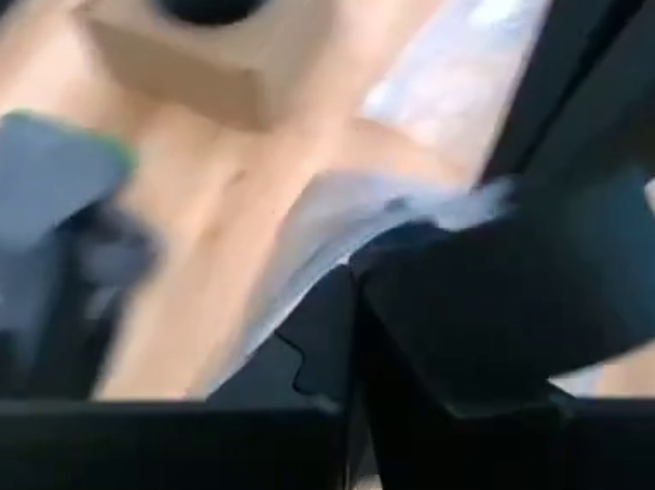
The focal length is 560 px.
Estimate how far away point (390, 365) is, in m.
0.076
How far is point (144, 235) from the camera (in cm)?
26.3
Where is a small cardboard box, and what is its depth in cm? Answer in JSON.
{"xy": [227, 67], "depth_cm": 27.0}
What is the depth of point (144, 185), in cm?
29.2
